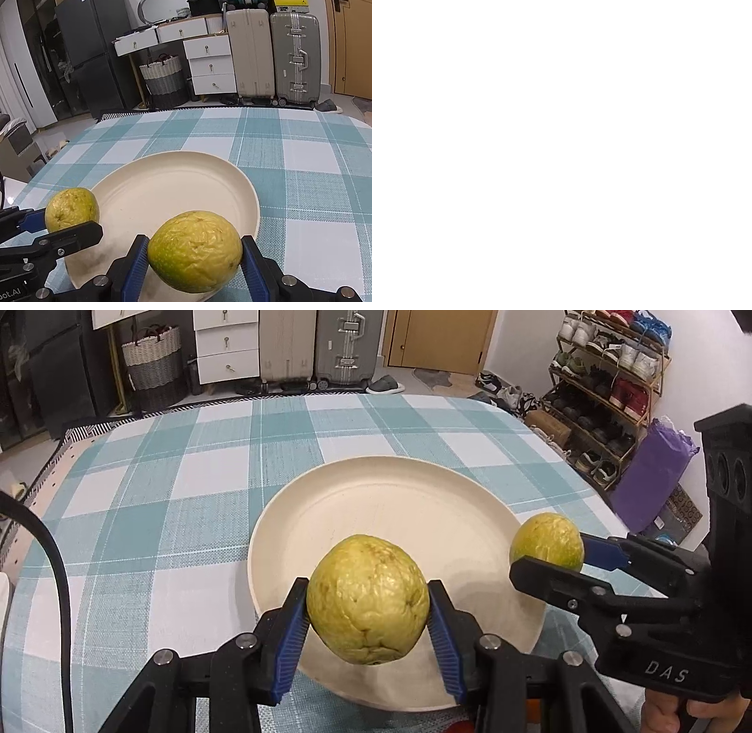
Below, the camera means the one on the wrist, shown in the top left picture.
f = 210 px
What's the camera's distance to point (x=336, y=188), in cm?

That's 19.4 cm.

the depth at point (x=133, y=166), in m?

It's about 0.294 m away.

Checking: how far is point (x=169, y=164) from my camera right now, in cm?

Somewhere near 28.6 cm.

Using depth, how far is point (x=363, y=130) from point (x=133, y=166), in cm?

41.3 cm

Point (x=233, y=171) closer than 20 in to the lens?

Yes.

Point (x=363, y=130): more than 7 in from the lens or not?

Yes.

